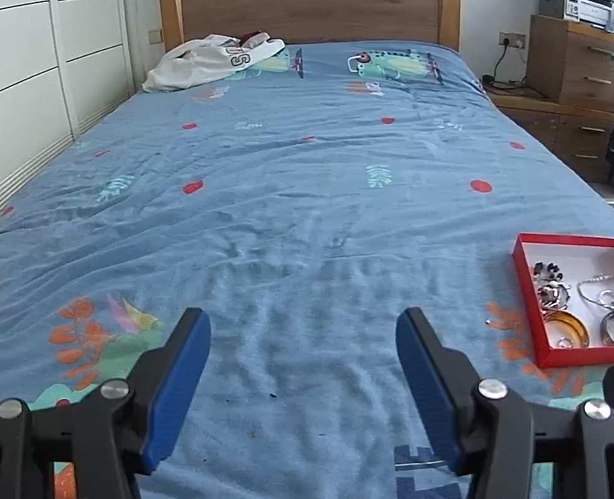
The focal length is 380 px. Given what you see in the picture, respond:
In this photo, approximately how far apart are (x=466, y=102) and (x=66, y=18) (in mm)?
1667

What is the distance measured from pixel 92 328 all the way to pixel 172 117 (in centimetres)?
82.7

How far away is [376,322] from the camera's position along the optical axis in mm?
422

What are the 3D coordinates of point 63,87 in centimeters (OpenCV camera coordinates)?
(-104.5, -66.4, 127.8)

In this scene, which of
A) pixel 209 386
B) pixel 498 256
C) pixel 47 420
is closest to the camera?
pixel 47 420

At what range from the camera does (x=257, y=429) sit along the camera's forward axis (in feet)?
1.089

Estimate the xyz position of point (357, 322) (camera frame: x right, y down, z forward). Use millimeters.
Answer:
(57, 83, 425)

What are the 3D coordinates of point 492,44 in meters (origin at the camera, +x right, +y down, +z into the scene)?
(1.011, -1.079, 1.660)

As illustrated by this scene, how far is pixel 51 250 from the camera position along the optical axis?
0.549 m

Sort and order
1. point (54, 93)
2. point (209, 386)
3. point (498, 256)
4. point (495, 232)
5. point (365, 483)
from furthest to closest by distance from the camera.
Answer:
point (54, 93) > point (495, 232) > point (498, 256) > point (209, 386) > point (365, 483)

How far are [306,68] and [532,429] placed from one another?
1.533 m

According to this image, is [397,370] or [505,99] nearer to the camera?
[397,370]

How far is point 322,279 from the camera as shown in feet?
1.585

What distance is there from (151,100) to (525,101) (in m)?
1.644

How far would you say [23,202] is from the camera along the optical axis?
0.719 meters

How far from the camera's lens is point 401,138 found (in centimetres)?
86.0

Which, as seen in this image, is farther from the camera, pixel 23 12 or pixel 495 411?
pixel 23 12

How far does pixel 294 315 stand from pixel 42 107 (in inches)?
55.31

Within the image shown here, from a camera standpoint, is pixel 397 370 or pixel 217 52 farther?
pixel 217 52

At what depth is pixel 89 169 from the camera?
801mm

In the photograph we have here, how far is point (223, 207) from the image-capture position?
0.612m

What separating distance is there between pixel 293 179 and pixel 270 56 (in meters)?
1.021

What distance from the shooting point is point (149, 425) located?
73 millimetres
